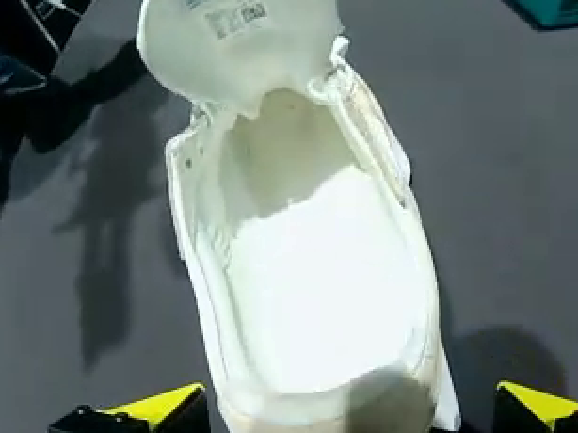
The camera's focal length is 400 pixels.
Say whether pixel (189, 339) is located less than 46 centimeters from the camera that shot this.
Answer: Yes
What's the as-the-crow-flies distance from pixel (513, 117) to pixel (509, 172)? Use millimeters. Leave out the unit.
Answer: 51
